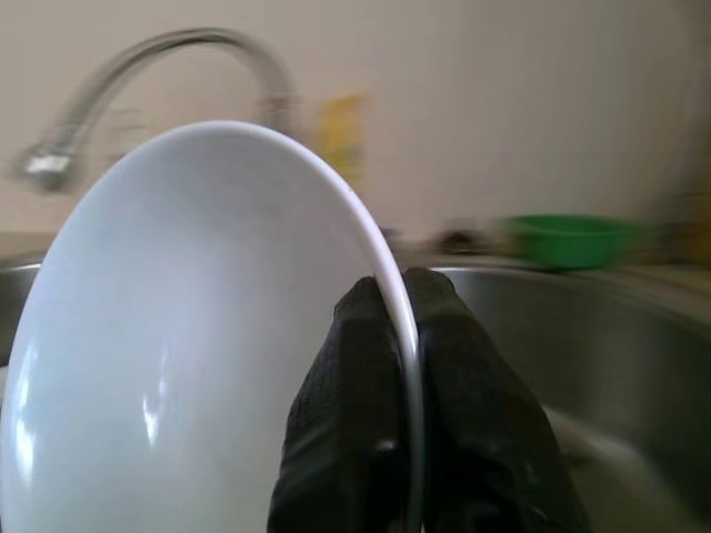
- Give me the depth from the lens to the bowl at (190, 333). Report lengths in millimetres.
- 147 mm
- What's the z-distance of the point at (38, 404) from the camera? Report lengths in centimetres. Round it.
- 14 cm
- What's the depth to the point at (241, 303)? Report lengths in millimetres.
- 141 mm
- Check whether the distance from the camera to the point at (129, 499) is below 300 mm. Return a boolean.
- True
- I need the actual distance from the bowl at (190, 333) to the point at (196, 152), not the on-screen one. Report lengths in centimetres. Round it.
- 6 cm
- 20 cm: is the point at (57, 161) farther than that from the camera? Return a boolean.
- True
